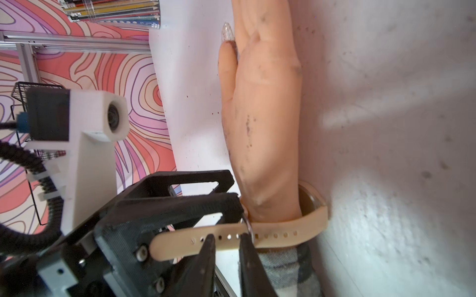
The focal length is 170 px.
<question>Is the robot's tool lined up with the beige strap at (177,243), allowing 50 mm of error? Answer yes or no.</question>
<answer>Yes</answer>
